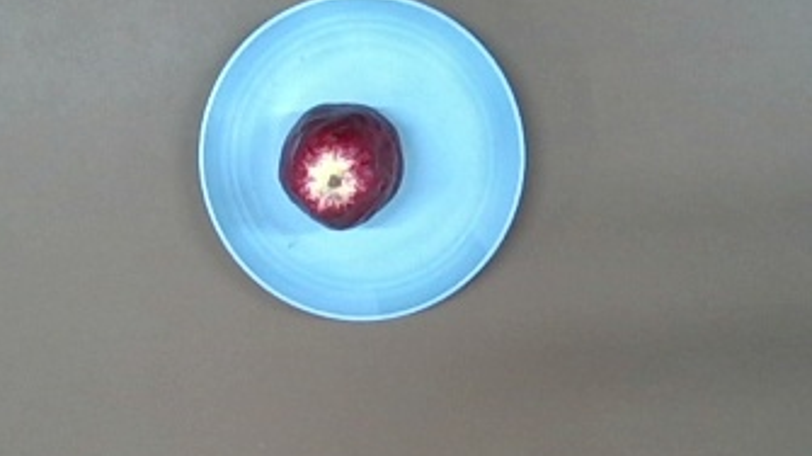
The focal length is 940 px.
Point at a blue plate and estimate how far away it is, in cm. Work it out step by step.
Position in the image: (389, 54)
Edges: (199, 156), (524, 156)
Size in pixels = 524 − 199 = 325 px
Actual size ≈ 20.1 cm
Depth = focal length × actual size / size in pixels = 940 × 20.1 / 325 = 58.1 cm
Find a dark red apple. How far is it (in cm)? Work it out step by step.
Position in the image: (340, 158)
Edges: (299, 120), (385, 205)
Size in pixels = √((385 − 299)² + (205 − 120)²) = 121 px
Actual size ≈ 6.8 cm
Depth = focal length × actual size / size in pixels = 940 × 6.8 / 121 = 52.8 cm
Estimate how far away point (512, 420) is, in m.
0.632
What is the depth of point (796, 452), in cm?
62.7
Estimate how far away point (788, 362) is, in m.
0.615
